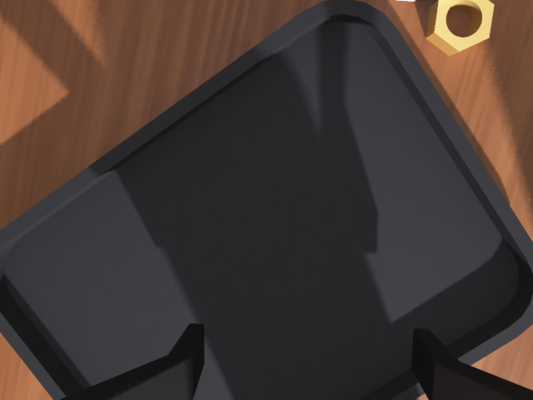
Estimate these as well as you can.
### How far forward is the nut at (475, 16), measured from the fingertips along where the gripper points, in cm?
1.8 cm

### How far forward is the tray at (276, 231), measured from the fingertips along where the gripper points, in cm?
1.8 cm

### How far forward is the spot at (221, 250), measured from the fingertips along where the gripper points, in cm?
1.8 cm

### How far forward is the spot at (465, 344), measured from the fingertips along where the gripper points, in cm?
1.2 cm

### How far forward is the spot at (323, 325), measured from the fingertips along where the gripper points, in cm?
1.7 cm

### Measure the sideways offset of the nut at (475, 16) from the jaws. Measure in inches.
2.0 in to the right

